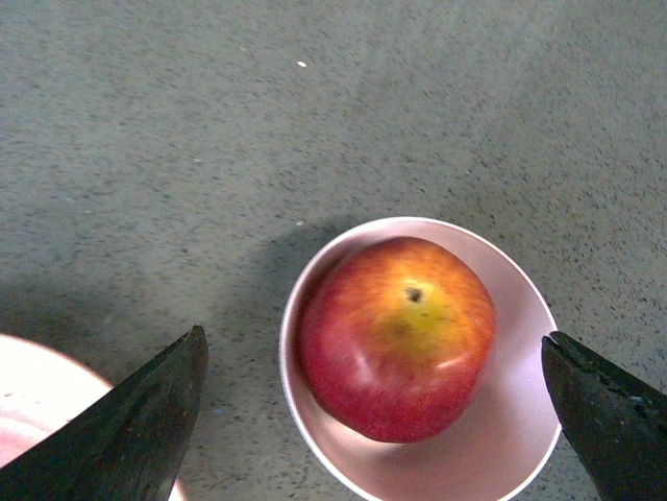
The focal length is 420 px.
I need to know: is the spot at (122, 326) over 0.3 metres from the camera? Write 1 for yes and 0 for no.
0
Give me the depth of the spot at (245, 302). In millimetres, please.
About 212 millimetres from the camera.
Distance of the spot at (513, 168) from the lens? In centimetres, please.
It's 27.6 centimetres away.
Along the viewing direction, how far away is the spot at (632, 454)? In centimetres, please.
7.4 centimetres from the camera.
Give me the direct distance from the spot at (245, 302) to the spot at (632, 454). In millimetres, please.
It comes to 169 millimetres.
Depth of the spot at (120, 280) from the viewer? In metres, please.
Looks like 0.206 metres.
